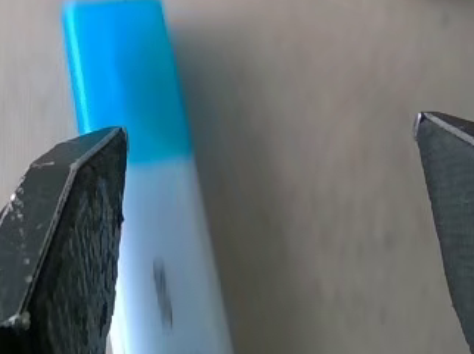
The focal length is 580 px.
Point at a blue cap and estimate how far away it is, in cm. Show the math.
Position in the image: (121, 60)
Opposite edges: (72, 89), (176, 69)
Size in the image = √((176 − 72)² + (89 − 69)²) = 106 px
Physical size ≈ 2.3 cm
Distance from the camera = focal length × physical size ÷ size in the image = 580 × 2.3 ÷ 106 = 12.6 cm
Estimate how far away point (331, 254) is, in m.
0.136
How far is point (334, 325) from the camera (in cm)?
13.1
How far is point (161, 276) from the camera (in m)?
0.117
